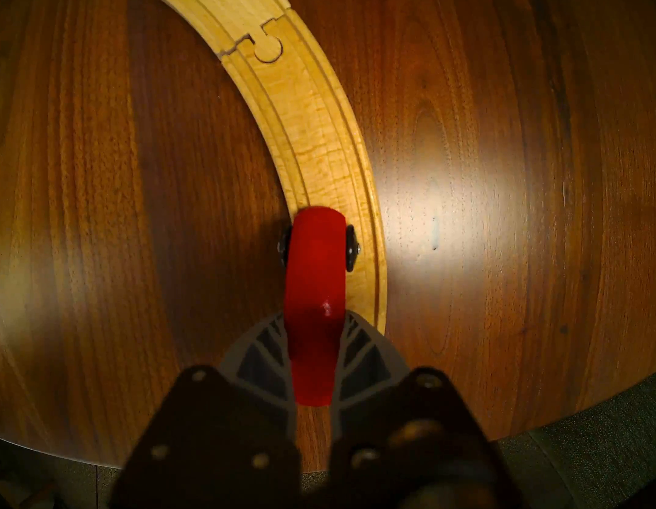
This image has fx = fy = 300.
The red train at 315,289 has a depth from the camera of 10.5 cm.
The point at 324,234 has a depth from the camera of 11.2 cm.
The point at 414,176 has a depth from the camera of 14.0 cm.
